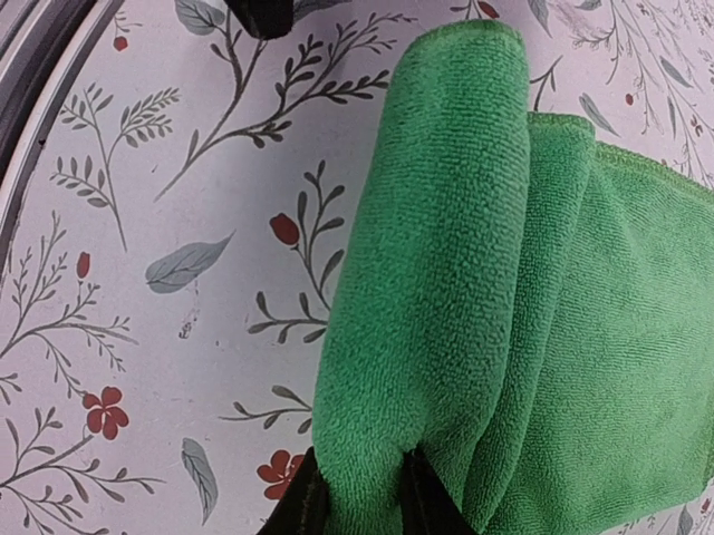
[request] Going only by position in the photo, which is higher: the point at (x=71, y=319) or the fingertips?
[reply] The point at (x=71, y=319).
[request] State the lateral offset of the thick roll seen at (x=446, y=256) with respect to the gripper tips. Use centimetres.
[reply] Right 1.8 cm.
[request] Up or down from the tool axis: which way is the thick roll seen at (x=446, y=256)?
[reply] Up.
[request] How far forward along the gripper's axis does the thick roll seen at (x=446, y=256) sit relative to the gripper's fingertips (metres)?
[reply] Approx. 0.011 m.
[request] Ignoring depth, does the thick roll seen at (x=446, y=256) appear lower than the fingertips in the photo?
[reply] No.
